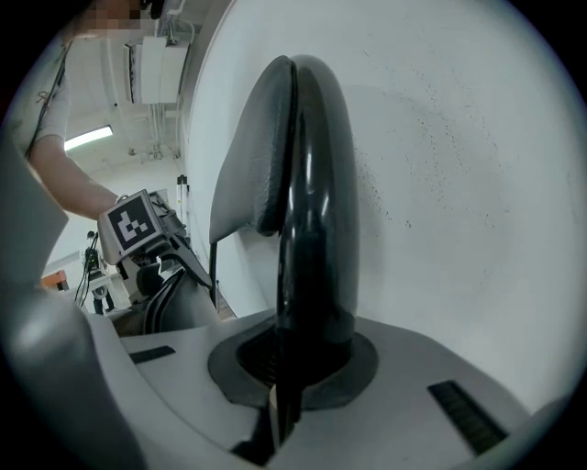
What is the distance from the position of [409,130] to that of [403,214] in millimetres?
74

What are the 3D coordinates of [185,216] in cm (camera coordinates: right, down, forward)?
(-178.8, -29.0, 187.3)

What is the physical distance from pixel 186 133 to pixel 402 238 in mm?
2339

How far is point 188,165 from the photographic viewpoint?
1.55m

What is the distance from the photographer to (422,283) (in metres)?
0.11

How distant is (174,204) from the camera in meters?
2.42

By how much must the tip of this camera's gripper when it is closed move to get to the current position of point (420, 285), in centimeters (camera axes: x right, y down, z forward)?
(13.2, -0.1, 0.2)

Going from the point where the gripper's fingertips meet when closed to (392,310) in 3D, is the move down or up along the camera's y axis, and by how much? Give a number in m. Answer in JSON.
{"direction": "down", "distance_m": 0.041}

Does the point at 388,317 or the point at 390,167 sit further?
the point at 388,317

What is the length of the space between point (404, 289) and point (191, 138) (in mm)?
1894

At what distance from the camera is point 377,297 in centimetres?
15.0

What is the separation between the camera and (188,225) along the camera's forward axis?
206.3 centimetres

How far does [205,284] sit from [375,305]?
0.27 metres

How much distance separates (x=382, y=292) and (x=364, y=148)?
160mm

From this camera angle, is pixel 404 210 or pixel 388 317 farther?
pixel 388 317

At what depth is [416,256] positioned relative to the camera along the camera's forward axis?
10.7 centimetres

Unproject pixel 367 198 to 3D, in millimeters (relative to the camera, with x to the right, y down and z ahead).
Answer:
(72, -37, 132)

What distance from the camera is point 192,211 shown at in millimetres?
2032

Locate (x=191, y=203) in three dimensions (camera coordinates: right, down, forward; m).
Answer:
(-1.775, -0.519, 1.972)

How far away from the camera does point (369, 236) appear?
0.462 feet

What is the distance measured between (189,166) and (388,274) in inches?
88.37

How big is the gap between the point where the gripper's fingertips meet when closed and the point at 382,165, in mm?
144

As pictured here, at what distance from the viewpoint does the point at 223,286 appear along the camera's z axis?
3.688 ft
